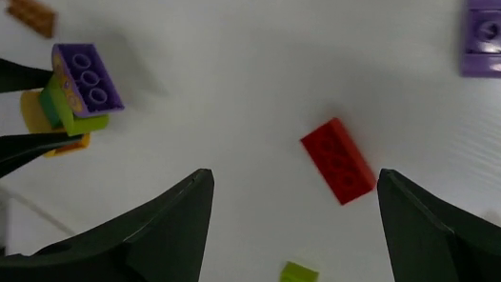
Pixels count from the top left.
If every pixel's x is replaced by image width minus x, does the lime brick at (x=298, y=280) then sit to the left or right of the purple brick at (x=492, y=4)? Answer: Right.
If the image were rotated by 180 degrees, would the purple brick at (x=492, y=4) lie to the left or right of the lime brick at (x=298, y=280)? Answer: Left.
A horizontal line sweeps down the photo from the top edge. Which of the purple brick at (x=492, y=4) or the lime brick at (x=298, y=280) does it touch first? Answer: The purple brick.
